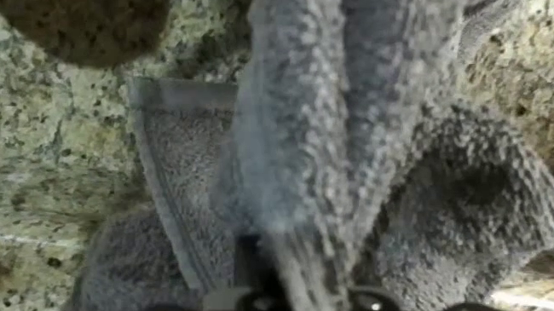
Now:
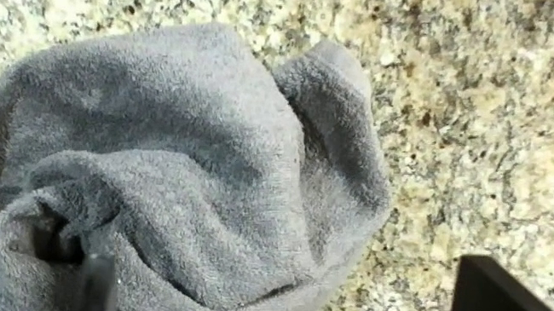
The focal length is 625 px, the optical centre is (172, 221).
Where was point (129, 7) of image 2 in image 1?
out of view
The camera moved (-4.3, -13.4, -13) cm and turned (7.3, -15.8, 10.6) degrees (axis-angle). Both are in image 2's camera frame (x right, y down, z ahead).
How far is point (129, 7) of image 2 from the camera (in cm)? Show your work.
In image 1: out of view, so can't triangulate
Estimated depth ~ 46.2 cm
